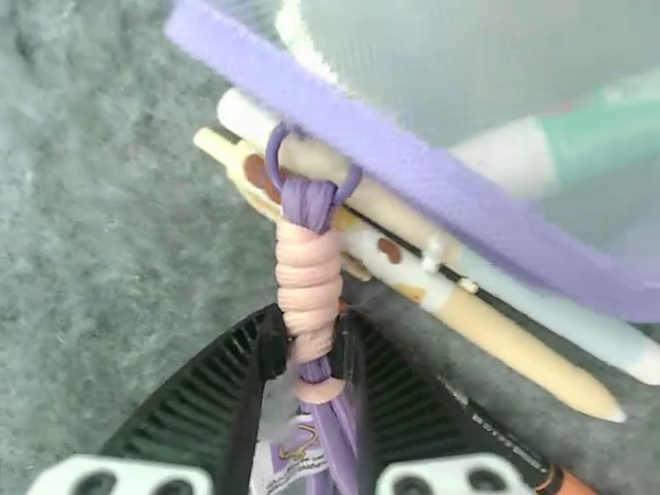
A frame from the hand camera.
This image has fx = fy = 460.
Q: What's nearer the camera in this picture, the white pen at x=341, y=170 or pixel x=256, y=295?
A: the white pen at x=341, y=170
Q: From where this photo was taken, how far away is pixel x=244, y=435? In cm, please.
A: 9.1 cm
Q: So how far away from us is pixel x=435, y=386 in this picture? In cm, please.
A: 9.7 cm
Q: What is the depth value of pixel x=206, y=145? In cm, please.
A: 12.0 cm
